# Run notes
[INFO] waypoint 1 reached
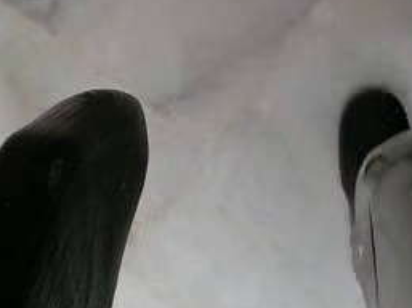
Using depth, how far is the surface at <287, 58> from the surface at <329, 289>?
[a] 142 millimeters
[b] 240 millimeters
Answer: b
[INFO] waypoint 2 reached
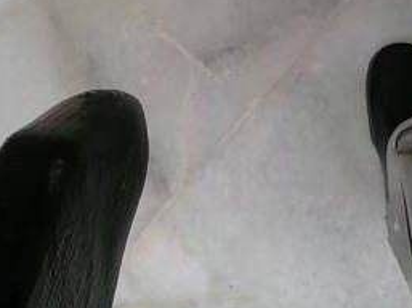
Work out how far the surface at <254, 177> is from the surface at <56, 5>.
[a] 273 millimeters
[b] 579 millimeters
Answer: a
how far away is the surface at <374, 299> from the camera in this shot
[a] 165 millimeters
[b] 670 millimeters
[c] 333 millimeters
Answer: b
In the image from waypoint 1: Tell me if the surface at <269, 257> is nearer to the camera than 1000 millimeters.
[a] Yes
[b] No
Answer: a
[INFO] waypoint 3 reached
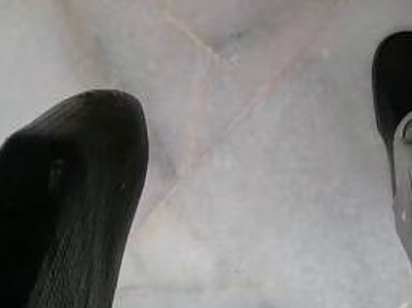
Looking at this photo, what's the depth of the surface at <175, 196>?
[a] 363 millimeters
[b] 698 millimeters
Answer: b
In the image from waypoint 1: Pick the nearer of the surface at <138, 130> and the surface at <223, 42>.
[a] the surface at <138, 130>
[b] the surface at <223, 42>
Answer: a
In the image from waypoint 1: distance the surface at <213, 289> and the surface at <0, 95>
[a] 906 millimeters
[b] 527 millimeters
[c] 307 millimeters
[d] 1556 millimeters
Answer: c
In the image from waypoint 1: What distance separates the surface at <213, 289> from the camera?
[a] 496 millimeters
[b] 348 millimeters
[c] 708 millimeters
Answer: c
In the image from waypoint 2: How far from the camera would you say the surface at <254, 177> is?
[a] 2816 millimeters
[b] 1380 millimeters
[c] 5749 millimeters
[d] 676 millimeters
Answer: d
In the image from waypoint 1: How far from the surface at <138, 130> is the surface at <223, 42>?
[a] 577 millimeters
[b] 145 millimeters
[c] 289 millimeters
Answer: a
